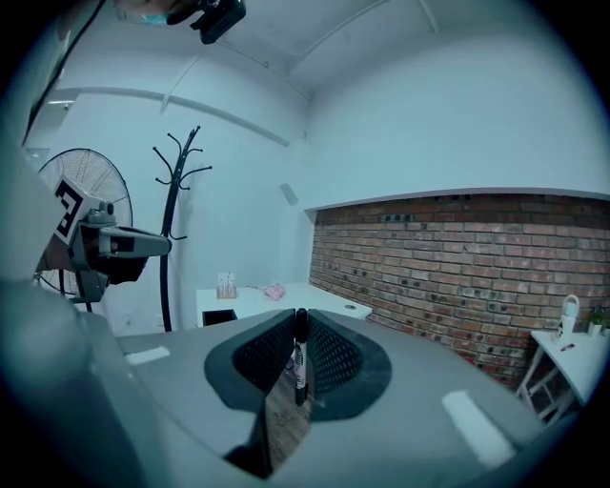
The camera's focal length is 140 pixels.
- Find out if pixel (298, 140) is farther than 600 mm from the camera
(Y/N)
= Y
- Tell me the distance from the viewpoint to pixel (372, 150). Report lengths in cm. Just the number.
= 79.1
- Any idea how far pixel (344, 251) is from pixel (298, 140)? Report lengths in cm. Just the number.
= 112.0
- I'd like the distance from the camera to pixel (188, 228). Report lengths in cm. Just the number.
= 86.2
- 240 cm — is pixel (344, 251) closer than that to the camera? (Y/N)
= Y
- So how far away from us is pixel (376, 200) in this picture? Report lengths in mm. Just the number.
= 830
